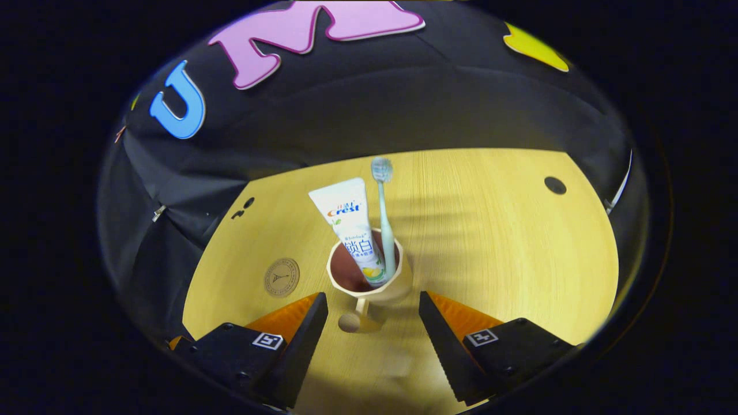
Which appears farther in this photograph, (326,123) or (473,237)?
(326,123)

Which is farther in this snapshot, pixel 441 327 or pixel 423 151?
pixel 423 151

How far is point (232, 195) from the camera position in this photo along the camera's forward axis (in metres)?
0.68

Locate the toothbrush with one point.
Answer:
(383, 219)

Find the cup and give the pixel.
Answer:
[372, 282]

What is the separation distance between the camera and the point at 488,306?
16.9 cm

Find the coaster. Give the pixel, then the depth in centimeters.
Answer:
(281, 277), 30.8 centimeters

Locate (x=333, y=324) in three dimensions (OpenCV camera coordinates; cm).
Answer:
(-5.3, 18.6, 22.1)

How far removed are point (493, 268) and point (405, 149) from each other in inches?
13.71

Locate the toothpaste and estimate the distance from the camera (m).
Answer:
(349,222), 0.169 m

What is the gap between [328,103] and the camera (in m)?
0.30

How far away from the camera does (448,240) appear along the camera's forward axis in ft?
0.84

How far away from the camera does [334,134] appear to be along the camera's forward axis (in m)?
0.38

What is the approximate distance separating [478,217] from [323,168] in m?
0.43

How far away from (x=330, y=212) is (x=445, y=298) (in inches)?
5.12

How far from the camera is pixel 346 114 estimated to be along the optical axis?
0.32m

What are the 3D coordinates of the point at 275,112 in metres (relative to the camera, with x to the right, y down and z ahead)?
(-0.203, -0.246, 0.309)

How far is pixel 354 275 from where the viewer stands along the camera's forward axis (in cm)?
19.9

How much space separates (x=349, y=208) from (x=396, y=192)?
208 mm

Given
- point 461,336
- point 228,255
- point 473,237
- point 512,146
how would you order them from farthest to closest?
point 228,255 > point 512,146 > point 473,237 > point 461,336

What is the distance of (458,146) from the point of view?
374mm
